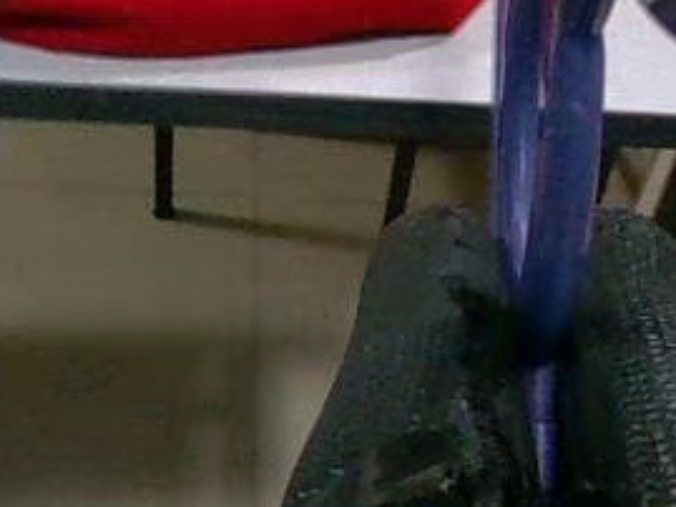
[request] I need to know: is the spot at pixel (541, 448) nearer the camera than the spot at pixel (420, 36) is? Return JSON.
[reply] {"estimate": true}
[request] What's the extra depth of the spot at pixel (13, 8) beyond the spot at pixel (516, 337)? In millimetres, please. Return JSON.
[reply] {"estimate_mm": 257}
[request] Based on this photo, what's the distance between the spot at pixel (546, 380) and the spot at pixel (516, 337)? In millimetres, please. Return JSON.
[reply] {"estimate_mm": 4}
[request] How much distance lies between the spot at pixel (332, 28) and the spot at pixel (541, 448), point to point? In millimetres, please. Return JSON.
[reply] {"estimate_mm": 306}
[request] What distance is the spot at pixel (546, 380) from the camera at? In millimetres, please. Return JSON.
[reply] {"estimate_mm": 74}
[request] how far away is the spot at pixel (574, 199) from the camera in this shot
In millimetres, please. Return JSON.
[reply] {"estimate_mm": 74}
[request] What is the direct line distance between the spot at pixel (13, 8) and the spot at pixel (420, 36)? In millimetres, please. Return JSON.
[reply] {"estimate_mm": 145}
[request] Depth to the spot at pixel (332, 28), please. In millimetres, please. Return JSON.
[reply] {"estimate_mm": 362}
